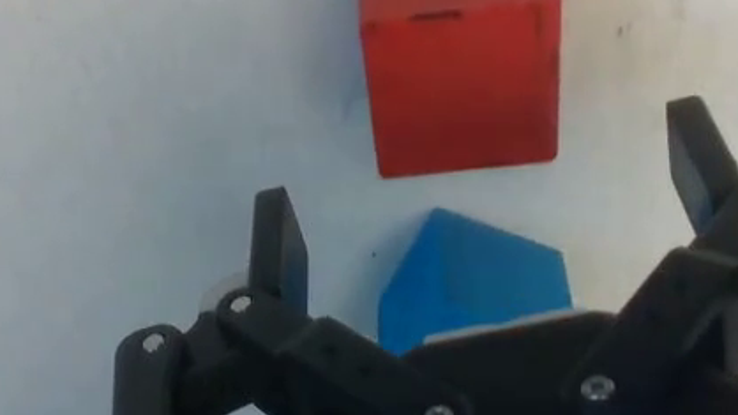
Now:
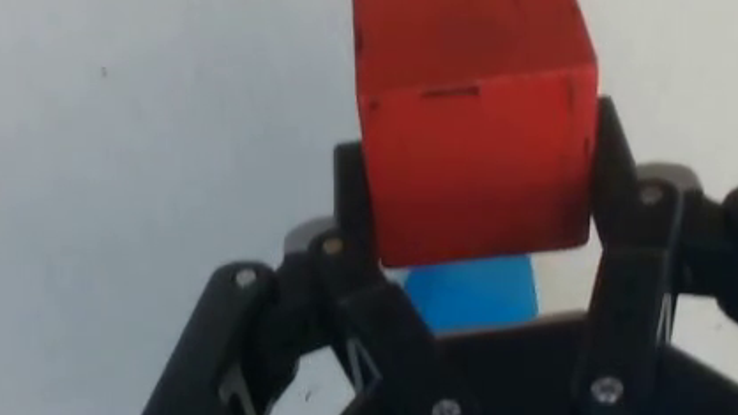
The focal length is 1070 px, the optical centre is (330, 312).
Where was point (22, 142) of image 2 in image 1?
out of view
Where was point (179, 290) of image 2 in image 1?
[60, 322]
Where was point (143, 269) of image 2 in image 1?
[4, 296]
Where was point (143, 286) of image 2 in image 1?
[9, 320]
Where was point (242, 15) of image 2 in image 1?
out of view
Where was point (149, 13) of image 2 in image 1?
out of view
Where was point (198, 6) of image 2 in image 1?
out of view
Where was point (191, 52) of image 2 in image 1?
out of view
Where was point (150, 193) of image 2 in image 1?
out of view
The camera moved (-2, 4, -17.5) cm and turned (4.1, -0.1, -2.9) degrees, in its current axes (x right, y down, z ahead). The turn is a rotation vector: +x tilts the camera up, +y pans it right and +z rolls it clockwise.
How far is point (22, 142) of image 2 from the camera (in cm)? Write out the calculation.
In image 1: out of view, so can't triangulate
Depth by eye ≈ 52.6 cm
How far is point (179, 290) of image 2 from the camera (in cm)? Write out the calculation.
In image 1: (60, 322)
Lens distortion: small
Corrected for the turn = (60, 322) rotated by (-4.1, 0.1, 2.9) degrees = (59, 385)
Shift in x = 59 − 179 = -120 px
Pixels from centre = 59 − 330 = -271 px
Depth = (focal length × move right − pixels from centre × move ahead) / shift = (1070 × (-2) − (-271) × (-17.5)) / (-120) = (-2140 − 4742.5) / (-120) = -6882.5 / (-120) = 57.4 cm
